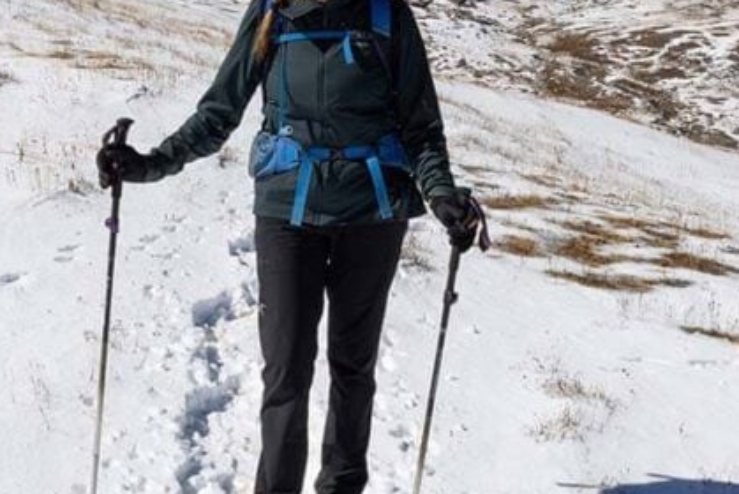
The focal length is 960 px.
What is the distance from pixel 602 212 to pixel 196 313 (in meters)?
11.2

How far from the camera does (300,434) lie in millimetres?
5721

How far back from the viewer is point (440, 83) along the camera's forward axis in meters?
40.0

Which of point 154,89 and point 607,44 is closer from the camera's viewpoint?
point 154,89

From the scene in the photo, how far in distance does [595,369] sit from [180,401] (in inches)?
158

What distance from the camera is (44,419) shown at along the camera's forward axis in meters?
6.83

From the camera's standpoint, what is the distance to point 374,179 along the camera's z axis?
5.20 m

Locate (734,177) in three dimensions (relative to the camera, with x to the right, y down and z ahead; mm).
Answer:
(12424, -2451, 32856)

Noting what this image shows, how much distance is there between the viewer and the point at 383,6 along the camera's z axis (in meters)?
5.28

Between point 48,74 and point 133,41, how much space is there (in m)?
10.8

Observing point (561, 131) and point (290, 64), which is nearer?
point (290, 64)

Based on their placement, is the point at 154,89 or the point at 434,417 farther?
the point at 154,89

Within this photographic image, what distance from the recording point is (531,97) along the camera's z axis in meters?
43.1

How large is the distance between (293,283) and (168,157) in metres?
1.10

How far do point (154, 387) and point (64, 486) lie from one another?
1496 millimetres

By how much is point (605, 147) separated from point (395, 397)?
25.7m

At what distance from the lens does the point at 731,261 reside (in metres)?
15.9

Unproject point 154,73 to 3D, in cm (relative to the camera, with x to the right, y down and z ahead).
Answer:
(-464, -375, 2018)

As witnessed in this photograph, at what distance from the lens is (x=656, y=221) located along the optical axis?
19098mm

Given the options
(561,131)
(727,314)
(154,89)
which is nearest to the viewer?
(727,314)

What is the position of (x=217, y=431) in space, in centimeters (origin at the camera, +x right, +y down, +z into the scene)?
(-112, 132, 722)

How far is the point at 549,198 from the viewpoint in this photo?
18.6m

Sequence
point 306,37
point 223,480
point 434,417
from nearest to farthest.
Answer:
1. point 306,37
2. point 223,480
3. point 434,417
